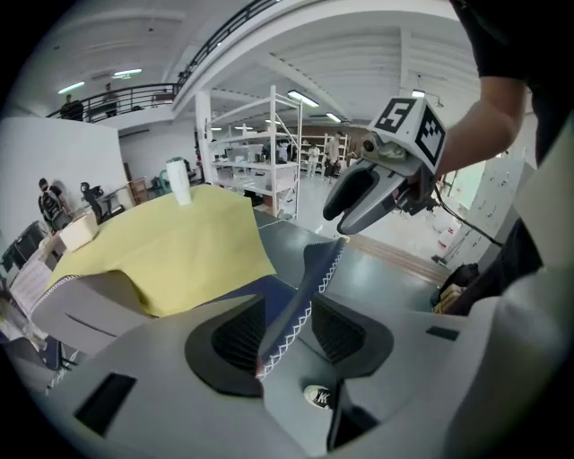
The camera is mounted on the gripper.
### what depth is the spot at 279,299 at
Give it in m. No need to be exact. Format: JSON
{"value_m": 0.6}

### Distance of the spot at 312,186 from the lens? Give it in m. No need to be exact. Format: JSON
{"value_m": 4.6}

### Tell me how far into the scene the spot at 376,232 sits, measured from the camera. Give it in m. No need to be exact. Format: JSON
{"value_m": 2.2}

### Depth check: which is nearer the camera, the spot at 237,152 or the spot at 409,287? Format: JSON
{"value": "spot at 409,287"}

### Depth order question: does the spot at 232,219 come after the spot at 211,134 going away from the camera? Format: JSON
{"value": false}

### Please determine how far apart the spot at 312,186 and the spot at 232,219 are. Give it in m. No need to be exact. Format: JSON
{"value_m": 4.4}

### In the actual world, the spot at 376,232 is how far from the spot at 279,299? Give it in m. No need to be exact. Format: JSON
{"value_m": 2.3}

